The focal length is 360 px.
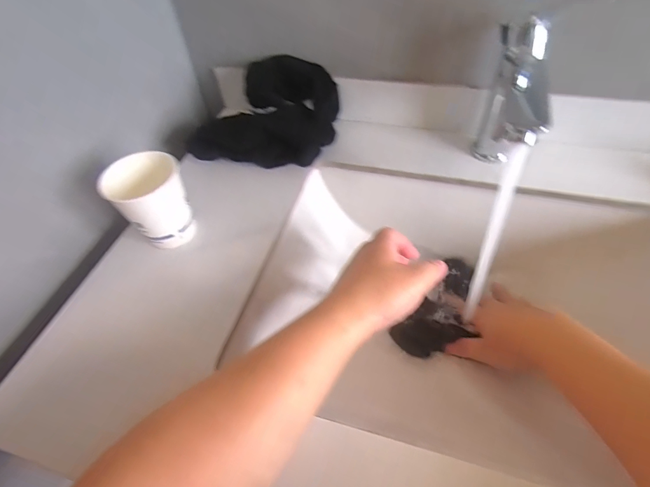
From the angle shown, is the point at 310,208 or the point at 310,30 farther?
the point at 310,30

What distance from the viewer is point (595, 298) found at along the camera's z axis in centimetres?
47.4

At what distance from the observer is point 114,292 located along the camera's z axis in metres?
0.38

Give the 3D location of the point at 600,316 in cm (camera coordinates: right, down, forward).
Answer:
(35.6, 9.4, 47.0)

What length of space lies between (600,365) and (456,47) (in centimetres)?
65.5

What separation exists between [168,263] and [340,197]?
0.798 feet

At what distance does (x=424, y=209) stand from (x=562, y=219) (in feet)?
0.60

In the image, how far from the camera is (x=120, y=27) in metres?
0.42

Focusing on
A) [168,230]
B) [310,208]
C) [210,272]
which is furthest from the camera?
[310,208]

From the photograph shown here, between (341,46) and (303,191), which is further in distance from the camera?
(341,46)

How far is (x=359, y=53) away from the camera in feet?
2.25

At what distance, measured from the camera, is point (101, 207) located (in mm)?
497

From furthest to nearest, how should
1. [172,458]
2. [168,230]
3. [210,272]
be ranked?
[210,272] > [168,230] > [172,458]

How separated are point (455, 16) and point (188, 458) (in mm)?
817

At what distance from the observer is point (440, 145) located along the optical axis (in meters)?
0.47

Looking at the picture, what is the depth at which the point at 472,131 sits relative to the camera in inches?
18.06

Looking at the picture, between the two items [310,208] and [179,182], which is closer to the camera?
[179,182]

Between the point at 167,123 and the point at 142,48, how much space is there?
0.321 ft

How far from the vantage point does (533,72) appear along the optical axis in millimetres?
364

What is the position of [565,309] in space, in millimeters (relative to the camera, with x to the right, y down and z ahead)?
(330, 91, 499)

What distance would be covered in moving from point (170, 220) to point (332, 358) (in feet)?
0.73

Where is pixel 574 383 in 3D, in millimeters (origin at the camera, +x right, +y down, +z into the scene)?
(219, 123, 319)

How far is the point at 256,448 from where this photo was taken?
0.23 metres
